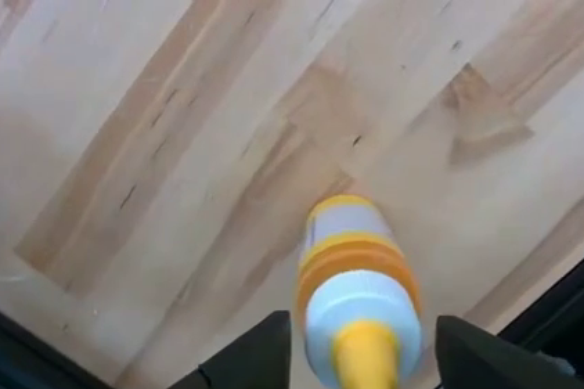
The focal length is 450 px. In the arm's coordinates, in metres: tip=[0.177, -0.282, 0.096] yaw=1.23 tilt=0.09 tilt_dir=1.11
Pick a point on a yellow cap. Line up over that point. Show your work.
Yellow cap: at (364, 345)
Going straight down, the gripper lands at: (365, 331)
Error right in the picture ≈ -0.003 m
Error up in the picture ≈ 0.005 m, after correcting for the viewing angle (in raw pixels, the point is below the landing spot)
Picture right, in the arm's axes = (cos(yaw), sin(yaw)) = (cos(1.23), sin(1.23)) = (0.334, 0.942)
Picture up, in the arm's axes = (-sin(yaw), cos(yaw)) = (-0.942, 0.334)
Move = error right · picture right + error up · picture up = -0.003 · (0.334, 0.942) + 0.005 · (-0.942, 0.334) = (-0.006, -0.001) m
Target = tip + move = (0.177, -0.282) + (-0.006, -0.001) = (0.171, -0.283) m
Distance to move = √((-0.006)² + (-0.001)²) = 0.006 m
Already lined up (within 0.02 m)? 0.006 < 0.02, so yes
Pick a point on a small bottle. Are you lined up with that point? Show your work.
Small bottle: at (357, 306)
Going straight down, the gripper lands at: (365, 331)
Error right in the picture ≈ -0.004 m
Error up in the picture ≈ 0.010 m
Picture right, in the arm's axes = (cos(yaw), sin(yaw)) = (cos(1.23), sin(1.23)) = (0.334, 0.942)
Picture up, in the arm's axes = (-sin(yaw), cos(yaw)) = (-0.942, 0.334)
Move = error right · picture right + error up · picture up = -0.004 · (0.334, 0.942) + 0.010 · (-0.942, 0.334) = (-0.011, 0.000) m
Target = tip + move = (0.177, -0.282) + (-0.011, 0.000) = (0.166, -0.282) m
Distance to move = √((-0.011)² + 0.000²) = 0.011 m
Lined up (within 0.02 m)? 0.011 < 0.02, so yes
